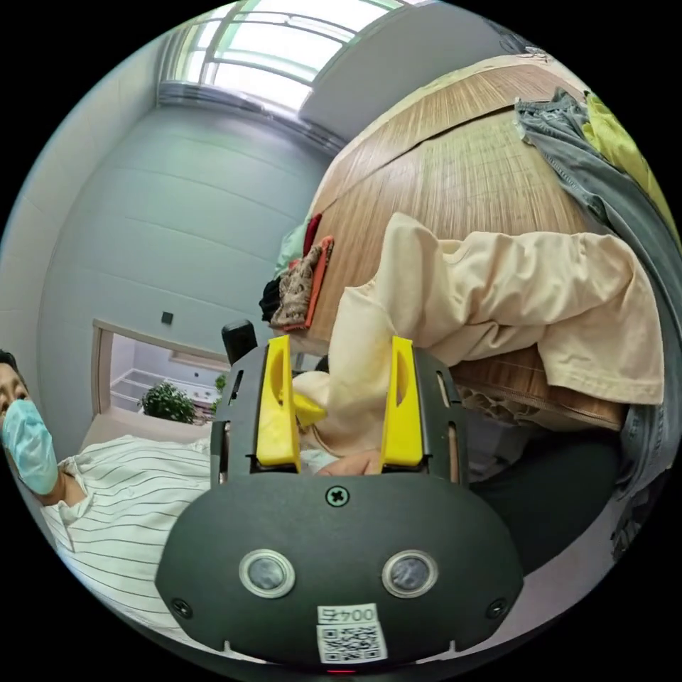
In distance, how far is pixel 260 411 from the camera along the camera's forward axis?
71 millimetres

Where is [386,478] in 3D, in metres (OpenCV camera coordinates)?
(0.012, 0.037, 0.048)

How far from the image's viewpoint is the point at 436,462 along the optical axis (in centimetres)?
5.7

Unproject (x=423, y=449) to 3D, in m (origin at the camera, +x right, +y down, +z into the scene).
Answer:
(0.028, 0.035, 0.060)

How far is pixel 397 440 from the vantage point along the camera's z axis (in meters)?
0.06

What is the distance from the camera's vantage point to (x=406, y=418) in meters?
0.07

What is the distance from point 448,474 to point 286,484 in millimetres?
52

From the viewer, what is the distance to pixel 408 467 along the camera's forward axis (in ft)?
0.19

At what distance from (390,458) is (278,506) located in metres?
0.04

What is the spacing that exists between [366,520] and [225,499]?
0.129 feet

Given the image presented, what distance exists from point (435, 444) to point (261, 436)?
0.06m

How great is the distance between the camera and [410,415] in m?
0.07

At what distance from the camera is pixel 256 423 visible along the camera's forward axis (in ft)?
0.22

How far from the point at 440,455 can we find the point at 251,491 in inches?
2.42

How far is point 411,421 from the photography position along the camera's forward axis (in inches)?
2.70

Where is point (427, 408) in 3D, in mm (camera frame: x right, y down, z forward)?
(34, 24, 72)

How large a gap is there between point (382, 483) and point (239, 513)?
0.134ft

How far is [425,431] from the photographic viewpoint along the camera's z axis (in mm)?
65
